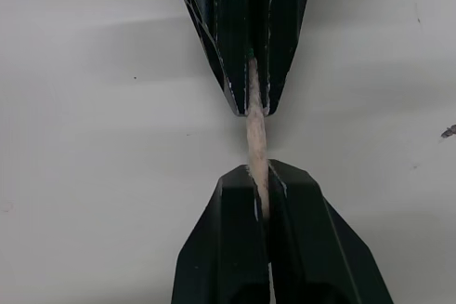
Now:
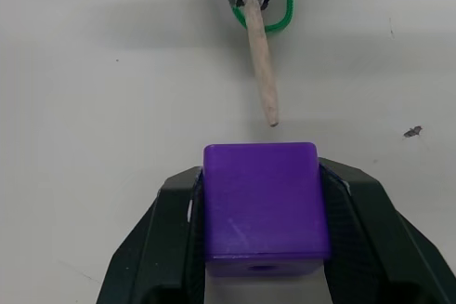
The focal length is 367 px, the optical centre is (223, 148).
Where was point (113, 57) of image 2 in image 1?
[130, 74]
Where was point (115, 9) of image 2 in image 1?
[123, 19]
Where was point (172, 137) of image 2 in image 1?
[206, 159]
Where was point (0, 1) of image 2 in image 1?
out of view
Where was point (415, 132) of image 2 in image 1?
[452, 131]
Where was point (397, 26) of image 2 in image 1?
[423, 14]
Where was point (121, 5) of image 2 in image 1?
[128, 13]
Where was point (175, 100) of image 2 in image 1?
[203, 118]
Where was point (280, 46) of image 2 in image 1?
[305, 48]
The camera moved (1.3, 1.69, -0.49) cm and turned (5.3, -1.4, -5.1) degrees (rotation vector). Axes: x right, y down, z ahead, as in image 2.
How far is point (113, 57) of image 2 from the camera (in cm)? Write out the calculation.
In image 1: (130, 74)
Lens distortion: small
Corrected for the turn = (130, 74) rotated by (-5.3, 1.4, 5.1) degrees = (146, 102)
Shift in y = 102 − 57 = 45 px
Pixels from centre = 102 − 148 = -46 px
Depth = (focal length × move down − pixels from centre × move ahead) / shift = (367 × 1.69 − (-46) × (-0.49)) / 45 = (620.23 − 22.54) / 45 = 597.69 / 45 = 13.3 cm
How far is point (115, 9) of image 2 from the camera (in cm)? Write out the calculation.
In image 1: (123, 19)
Lens distortion: small
Corrected for the turn = (123, 19) rotated by (-5.3, 1.4, 5.1) degrees = (145, 49)
Shift in y = 49 − 9 = 40 px
Pixels from centre = 49 − 148 = -99 px
Depth = (focal length × move down − pixels from centre × move ahead) / shift = (367 × 1.69 − (-99) × (-0.49)) / 40 = (620.23 − 48.51) / 40 = 571.72 / 40 = 14.3 cm
